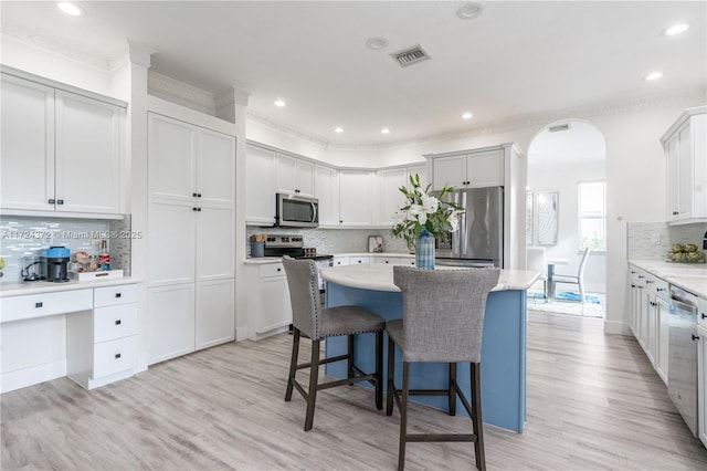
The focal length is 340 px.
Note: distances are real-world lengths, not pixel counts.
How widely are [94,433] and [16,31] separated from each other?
296 cm

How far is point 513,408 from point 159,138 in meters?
3.45

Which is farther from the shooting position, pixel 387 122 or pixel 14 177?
pixel 387 122

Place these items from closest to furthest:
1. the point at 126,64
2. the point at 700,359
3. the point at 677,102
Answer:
the point at 700,359
the point at 126,64
the point at 677,102

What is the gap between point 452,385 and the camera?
6.89ft

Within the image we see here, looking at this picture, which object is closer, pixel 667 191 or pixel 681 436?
pixel 681 436

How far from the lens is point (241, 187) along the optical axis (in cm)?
383

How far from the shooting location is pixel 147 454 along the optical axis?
1.82 m

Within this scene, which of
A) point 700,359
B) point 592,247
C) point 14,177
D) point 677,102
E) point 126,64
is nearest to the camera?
point 700,359

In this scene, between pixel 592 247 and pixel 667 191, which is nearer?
pixel 667 191

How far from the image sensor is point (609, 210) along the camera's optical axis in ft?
13.6

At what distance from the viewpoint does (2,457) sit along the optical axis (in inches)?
70.4

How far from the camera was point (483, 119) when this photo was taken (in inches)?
185

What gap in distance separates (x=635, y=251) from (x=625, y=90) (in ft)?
5.91

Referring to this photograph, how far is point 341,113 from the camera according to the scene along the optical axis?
449cm

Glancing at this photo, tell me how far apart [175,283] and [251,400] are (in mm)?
1423

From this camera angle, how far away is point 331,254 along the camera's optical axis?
16.5ft

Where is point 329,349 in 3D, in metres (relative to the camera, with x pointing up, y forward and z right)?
(-0.94, 2.81, -0.19)

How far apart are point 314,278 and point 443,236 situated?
0.89m

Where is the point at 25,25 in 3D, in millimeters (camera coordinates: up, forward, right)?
(1590, 2607, -2487)

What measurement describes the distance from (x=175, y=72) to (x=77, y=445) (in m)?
3.14

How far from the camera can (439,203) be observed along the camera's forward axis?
2.17 meters

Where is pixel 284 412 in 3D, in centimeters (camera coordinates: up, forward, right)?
(-116, 225, -45)
